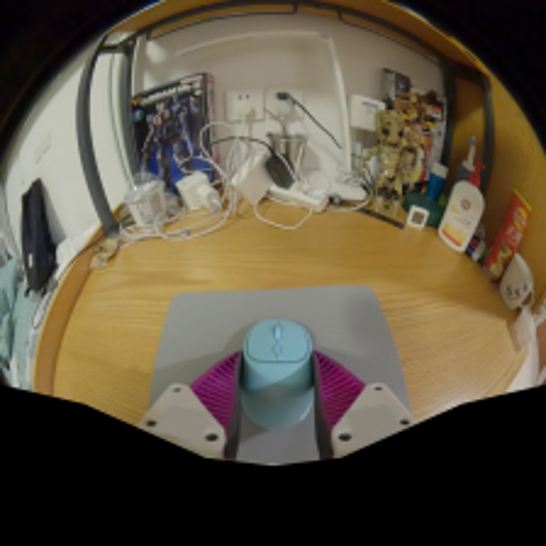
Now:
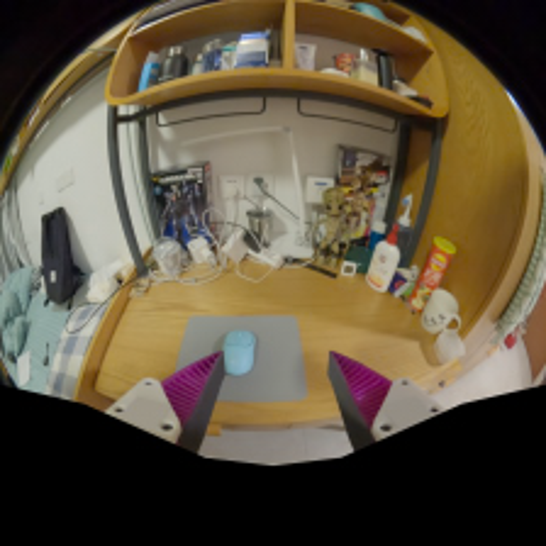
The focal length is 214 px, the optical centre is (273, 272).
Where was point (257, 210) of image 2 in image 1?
[282, 133]
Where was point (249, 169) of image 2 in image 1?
[270, 83]
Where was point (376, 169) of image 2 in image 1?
[431, 102]
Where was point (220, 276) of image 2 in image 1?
[228, 223]
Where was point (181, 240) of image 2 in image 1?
[168, 179]
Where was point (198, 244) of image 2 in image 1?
[193, 181]
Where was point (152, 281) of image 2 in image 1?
[122, 242]
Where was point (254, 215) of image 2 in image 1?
[280, 137]
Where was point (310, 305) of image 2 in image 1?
[387, 267]
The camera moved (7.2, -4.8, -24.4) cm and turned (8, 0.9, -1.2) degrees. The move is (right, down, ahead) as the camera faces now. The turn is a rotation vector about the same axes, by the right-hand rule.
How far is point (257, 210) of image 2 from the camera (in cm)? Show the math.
In image 1: (282, 133)
Lens distortion: too large to triangulate
Depth ≈ 69.6 cm
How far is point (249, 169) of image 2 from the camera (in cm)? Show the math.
In image 1: (270, 83)
Lens distortion: too large to triangulate
Depth ≈ 64.1 cm
